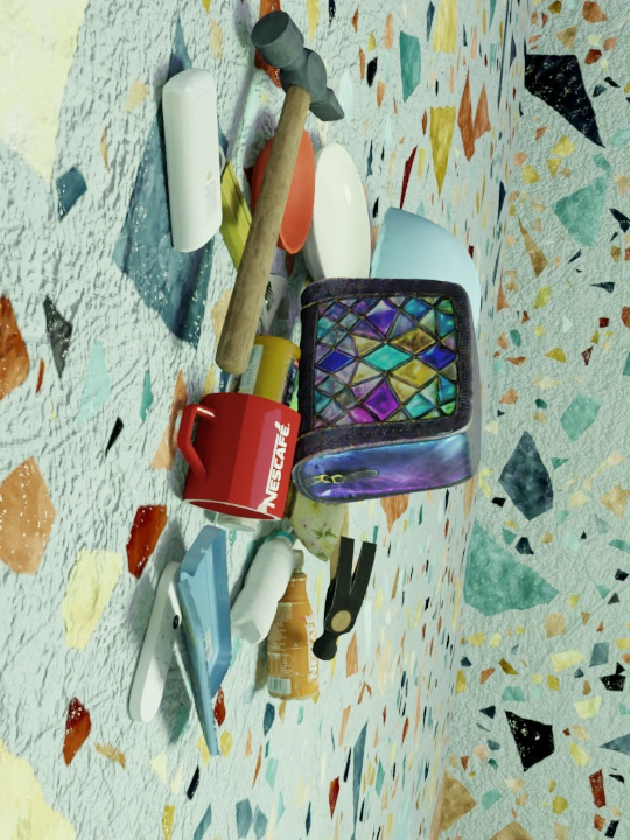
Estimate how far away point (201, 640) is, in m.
0.93
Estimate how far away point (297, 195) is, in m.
1.02
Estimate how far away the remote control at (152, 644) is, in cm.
91.0
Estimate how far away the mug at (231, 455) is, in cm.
93.6
